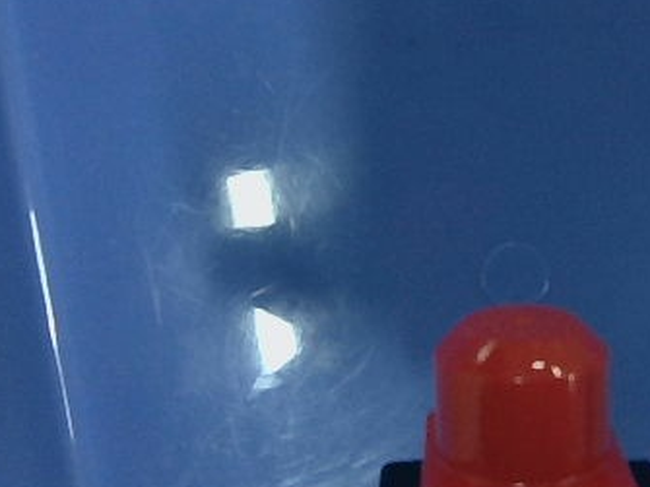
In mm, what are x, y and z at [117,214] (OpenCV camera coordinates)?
(-46, -7, 209)

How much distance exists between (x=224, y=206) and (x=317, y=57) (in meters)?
0.040

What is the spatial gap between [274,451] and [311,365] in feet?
0.073

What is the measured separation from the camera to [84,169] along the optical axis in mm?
207

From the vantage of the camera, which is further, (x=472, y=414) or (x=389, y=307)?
(x=389, y=307)

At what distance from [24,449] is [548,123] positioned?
134 mm

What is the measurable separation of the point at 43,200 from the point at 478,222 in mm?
97

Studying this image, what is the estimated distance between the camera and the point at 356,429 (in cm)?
21.7

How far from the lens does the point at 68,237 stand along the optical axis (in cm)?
20.9

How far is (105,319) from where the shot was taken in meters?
0.213

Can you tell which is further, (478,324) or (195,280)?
(195,280)

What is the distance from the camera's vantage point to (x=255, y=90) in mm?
203

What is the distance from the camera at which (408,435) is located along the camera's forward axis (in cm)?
21.7

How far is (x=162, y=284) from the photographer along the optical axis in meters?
0.211

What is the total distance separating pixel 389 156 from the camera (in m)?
0.205

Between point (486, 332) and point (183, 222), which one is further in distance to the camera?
point (183, 222)

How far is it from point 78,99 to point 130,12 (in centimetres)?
2.2

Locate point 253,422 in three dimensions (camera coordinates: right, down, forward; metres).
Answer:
(-0.016, 0.042, 0.217)

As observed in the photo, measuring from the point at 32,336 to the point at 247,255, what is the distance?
0.049 meters

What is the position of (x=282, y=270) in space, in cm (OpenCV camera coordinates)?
(-1.0, 0.6, 21.1)

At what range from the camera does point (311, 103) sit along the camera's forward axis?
0.669ft
